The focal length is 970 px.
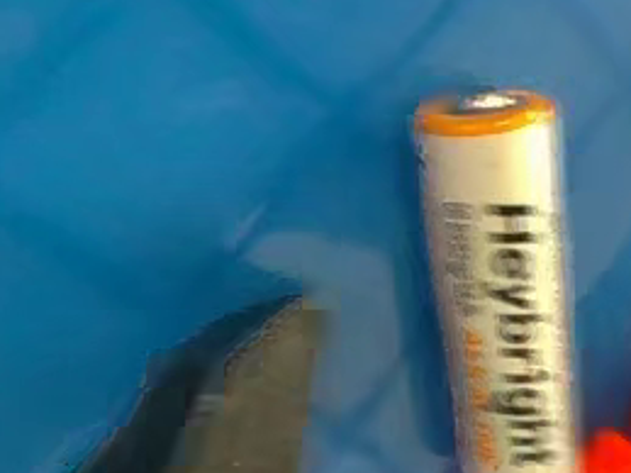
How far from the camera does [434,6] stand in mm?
101

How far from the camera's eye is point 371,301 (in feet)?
0.357

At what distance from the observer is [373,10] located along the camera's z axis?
0.098 meters

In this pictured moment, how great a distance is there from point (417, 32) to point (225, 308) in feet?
0.115

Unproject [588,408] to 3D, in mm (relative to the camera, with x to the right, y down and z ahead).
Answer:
(37, 23, 126)

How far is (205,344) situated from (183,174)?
2.1 centimetres

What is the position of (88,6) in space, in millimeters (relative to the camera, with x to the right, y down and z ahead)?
(-19, -20, 87)

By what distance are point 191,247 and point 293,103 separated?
0.018 meters

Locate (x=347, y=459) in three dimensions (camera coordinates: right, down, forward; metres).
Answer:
(0.004, 0.026, 0.114)

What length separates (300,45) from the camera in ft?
0.316

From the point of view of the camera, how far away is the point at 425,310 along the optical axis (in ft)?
0.369

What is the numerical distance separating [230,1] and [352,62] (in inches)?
0.55

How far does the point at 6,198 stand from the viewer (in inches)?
3.54

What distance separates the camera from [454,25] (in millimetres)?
102

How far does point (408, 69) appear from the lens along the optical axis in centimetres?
10.2

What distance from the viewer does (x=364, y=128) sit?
10.2 centimetres

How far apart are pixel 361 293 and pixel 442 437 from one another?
0.024m
